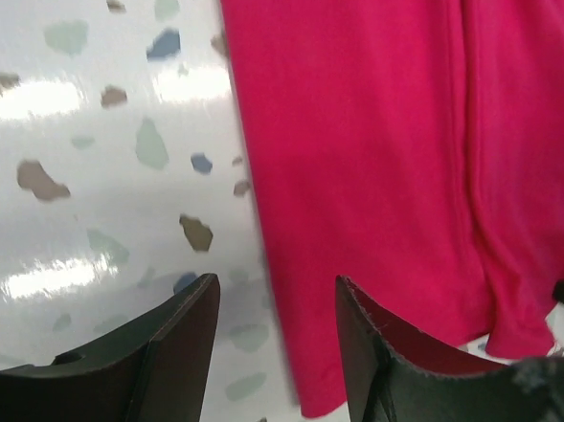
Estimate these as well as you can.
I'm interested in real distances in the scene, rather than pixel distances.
[INFO] dist the spot at <41, 173> to the spot at <449, 4>: 19.6 cm
[INFO] the spot at <213, 226> depth: 16.9 cm
[INFO] the spot at <449, 4> depth: 17.9 cm
[INFO] closer one (the spot at <41, 173>, the spot at <481, 24>): The spot at <41, 173>
